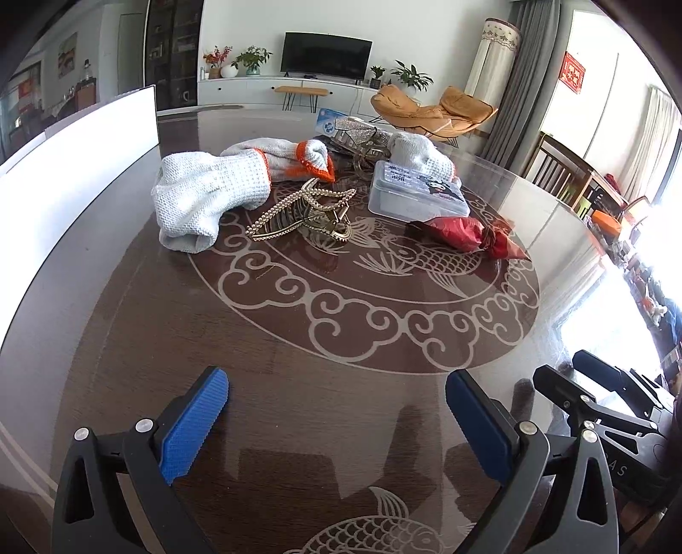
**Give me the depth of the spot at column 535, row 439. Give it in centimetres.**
Approx. 5.3 cm.

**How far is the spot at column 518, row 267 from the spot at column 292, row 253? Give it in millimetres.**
Approx. 221 mm.

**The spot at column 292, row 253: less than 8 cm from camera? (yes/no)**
No.

